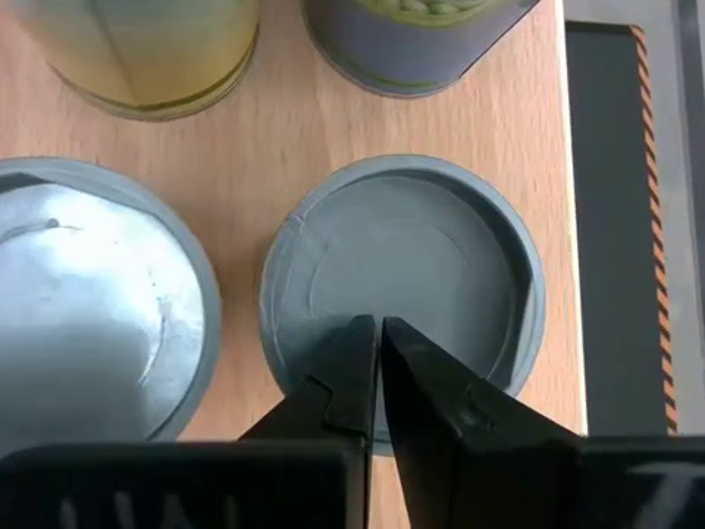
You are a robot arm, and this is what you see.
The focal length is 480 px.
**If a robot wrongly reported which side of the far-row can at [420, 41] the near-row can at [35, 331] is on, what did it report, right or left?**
right

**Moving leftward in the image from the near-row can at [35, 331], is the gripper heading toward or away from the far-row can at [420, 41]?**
away from

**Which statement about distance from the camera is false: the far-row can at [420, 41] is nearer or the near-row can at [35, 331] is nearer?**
the far-row can is nearer

